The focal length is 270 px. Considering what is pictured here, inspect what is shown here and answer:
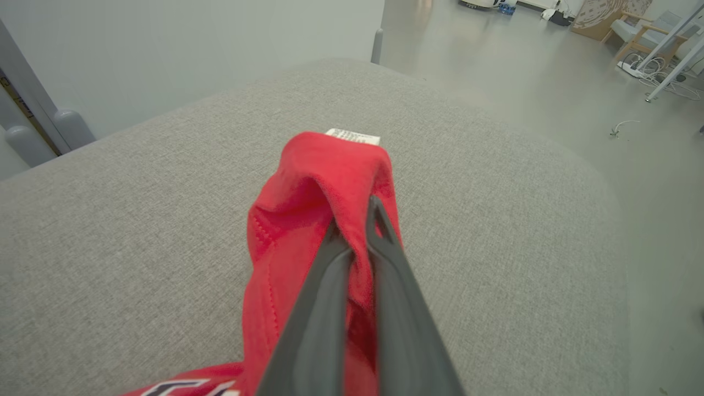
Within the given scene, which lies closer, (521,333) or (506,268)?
(521,333)

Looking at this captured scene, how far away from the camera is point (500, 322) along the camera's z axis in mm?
166

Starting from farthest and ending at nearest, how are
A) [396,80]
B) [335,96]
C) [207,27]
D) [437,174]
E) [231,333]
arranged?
1. [207,27]
2. [396,80]
3. [335,96]
4. [437,174]
5. [231,333]

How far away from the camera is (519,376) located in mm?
147

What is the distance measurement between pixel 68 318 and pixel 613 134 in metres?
2.174

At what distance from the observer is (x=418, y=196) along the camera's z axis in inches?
9.09

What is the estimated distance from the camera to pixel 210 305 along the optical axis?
0.147m

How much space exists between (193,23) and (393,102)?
495 millimetres

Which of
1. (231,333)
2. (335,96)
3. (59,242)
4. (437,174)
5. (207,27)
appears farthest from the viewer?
(207,27)

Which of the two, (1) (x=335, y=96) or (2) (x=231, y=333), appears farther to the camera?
(1) (x=335, y=96)

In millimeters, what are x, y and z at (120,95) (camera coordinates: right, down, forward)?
(-455, -184, 512)

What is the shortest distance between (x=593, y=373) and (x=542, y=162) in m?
0.223

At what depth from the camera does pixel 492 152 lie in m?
0.301

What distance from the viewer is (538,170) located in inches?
11.59

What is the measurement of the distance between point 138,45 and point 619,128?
7.353 feet

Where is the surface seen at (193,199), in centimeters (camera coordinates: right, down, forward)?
(-11.7, 0.8, 19.7)

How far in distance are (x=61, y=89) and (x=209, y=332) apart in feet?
1.882

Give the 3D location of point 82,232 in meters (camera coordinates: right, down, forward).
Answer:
(-0.175, 0.029, 0.168)

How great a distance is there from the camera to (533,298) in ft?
0.599

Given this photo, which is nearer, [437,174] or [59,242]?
[59,242]

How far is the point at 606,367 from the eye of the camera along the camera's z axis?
0.535 feet

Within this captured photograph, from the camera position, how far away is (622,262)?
0.753 feet

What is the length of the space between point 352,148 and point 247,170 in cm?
15.4
